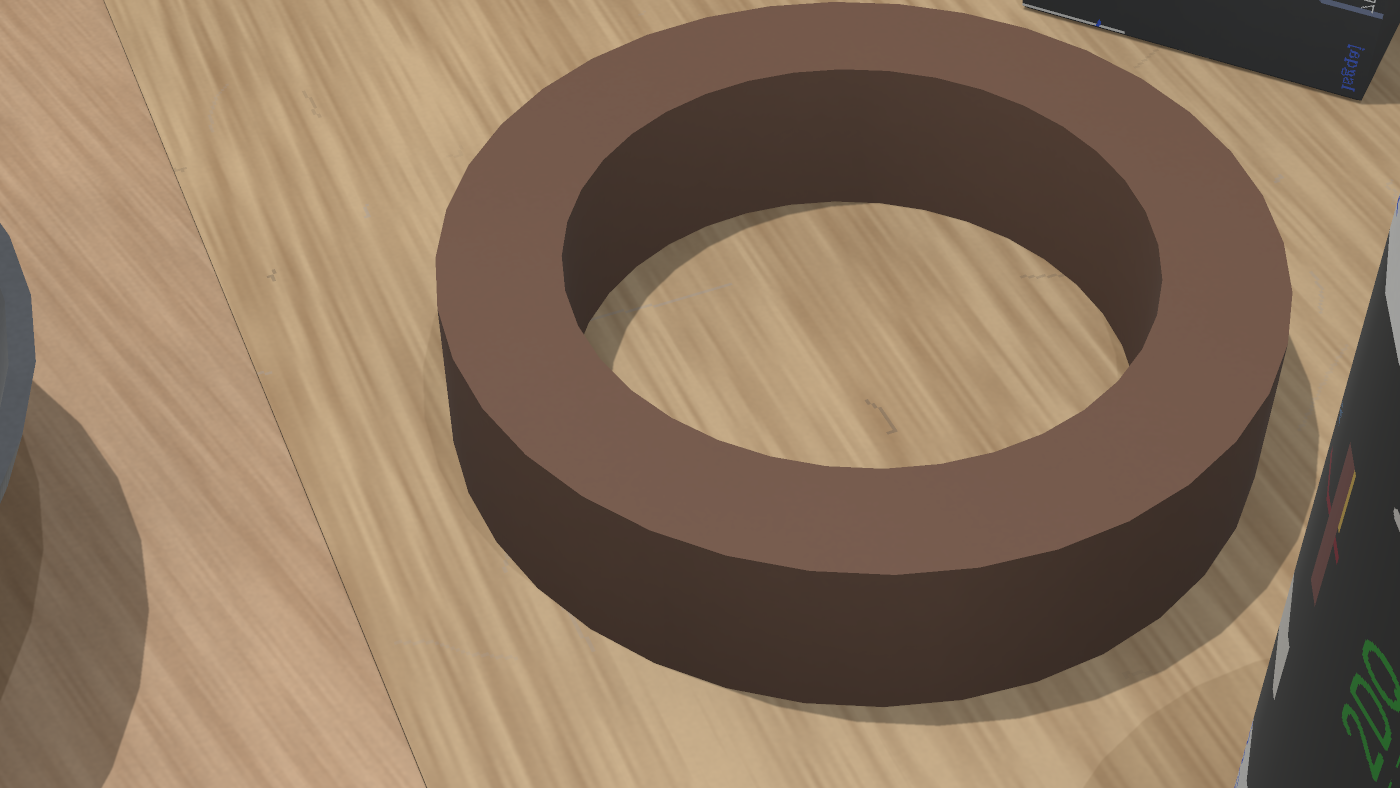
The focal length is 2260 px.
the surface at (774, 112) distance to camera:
31.7 cm.
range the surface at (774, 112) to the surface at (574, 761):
10.3 cm.
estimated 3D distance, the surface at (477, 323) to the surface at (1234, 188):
10.1 cm.
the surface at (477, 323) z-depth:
27.8 cm.
